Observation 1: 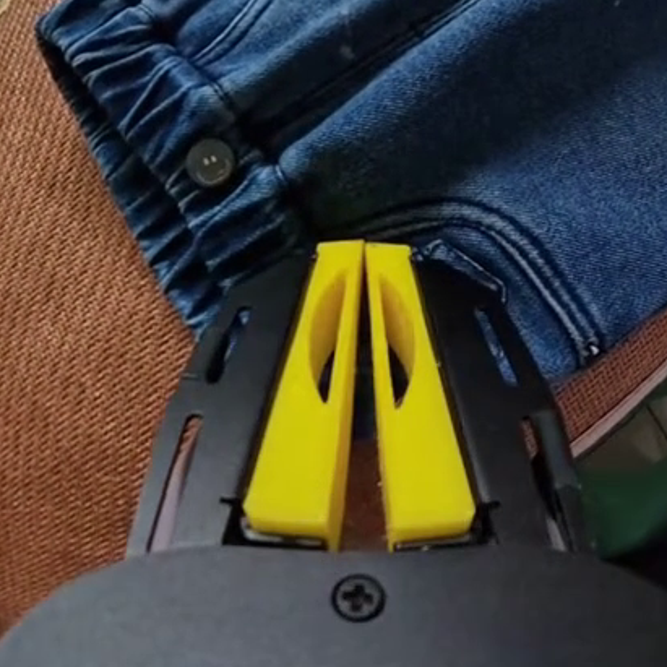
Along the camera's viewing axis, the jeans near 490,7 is 19.3 cm out.
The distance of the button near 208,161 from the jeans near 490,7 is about 17.6 cm.
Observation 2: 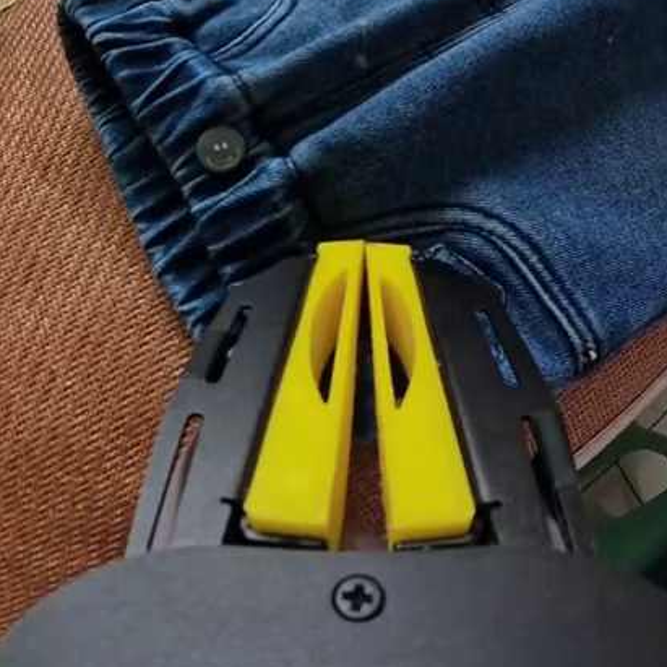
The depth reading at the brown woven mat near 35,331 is 24.2 cm.
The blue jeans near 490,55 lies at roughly 21.4 cm from the camera.
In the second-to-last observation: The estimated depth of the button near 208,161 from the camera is 22.3 cm.
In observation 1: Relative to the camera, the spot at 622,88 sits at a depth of 21.1 cm.
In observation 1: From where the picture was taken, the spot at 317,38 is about 20.9 cm away.
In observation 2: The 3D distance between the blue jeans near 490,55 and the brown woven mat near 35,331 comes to 31.2 cm.
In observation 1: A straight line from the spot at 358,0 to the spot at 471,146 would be 10.6 cm long.
